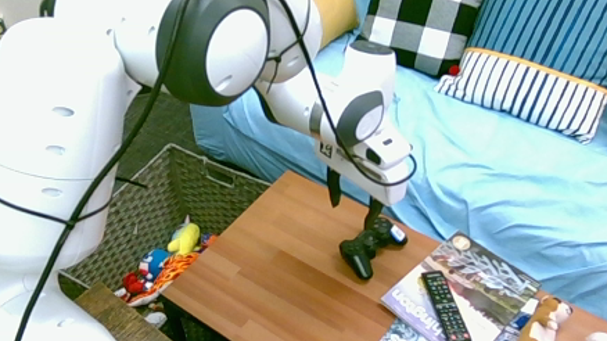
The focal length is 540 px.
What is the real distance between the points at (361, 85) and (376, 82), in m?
0.03
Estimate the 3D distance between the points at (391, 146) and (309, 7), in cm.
35.9
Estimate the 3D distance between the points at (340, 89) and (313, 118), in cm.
5.5
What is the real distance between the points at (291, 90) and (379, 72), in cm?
13.1
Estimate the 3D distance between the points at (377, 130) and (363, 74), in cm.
11.7
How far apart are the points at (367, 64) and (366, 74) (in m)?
0.01
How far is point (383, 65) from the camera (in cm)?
80.3
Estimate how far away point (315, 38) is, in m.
0.59
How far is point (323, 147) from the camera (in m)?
1.00
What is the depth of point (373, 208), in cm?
96.9
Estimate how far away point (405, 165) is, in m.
0.90
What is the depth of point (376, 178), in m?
0.92
